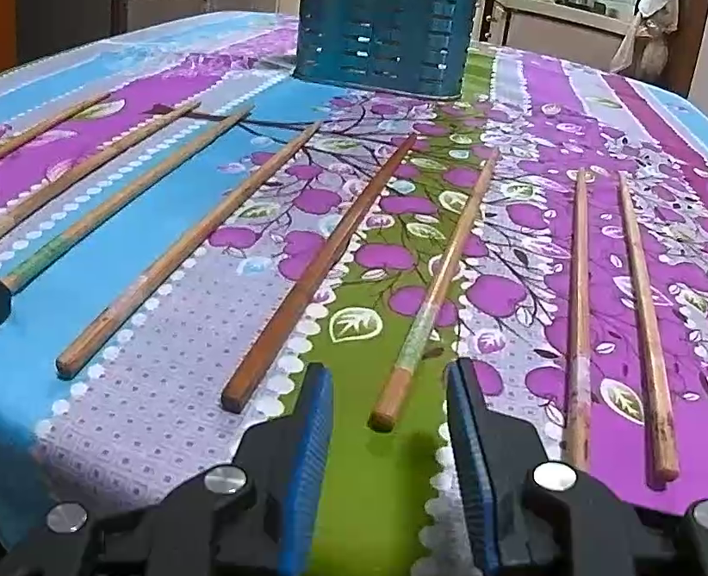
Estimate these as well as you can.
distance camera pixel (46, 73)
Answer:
43.6 cm
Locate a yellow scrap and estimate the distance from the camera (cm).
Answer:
not in the image
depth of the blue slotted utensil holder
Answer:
38.0 cm
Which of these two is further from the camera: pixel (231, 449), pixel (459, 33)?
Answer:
pixel (459, 33)
